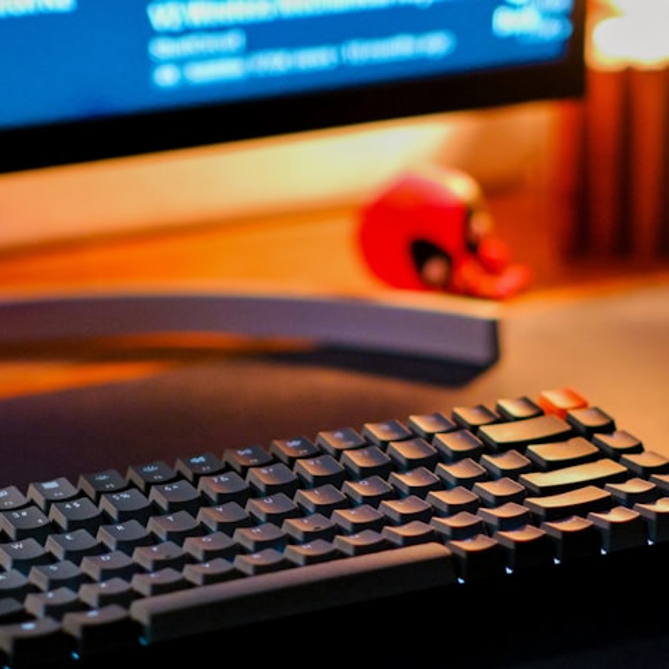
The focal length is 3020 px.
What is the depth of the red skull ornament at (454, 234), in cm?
143.9
